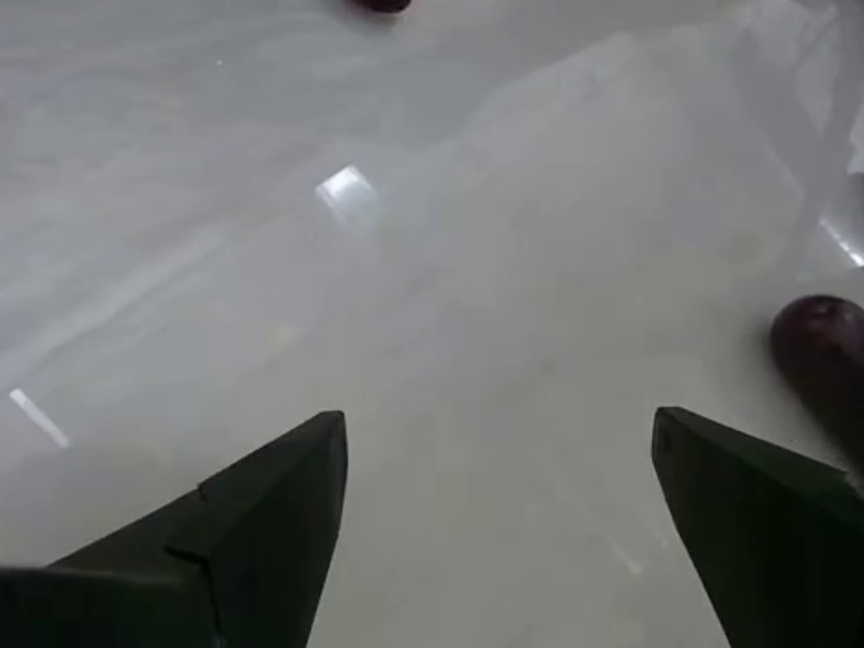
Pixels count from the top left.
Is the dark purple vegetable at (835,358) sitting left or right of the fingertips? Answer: Right.
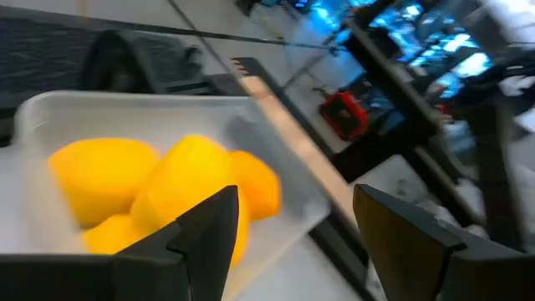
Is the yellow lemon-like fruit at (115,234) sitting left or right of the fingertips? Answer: Left.
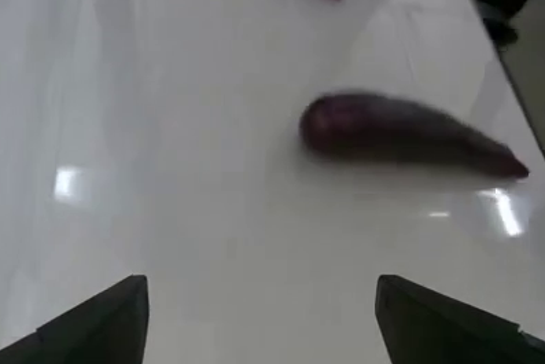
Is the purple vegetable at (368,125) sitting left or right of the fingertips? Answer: Right.
